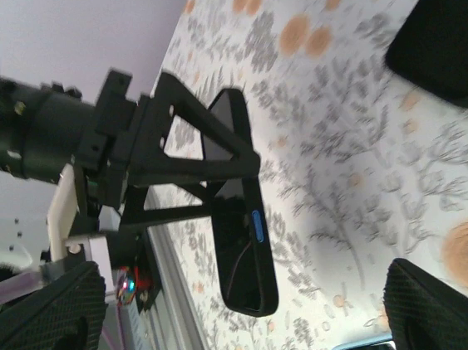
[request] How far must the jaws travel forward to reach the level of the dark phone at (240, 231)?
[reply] about 11.4 cm
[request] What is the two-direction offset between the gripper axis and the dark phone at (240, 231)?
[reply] 0.5 cm left, 7.0 cm down
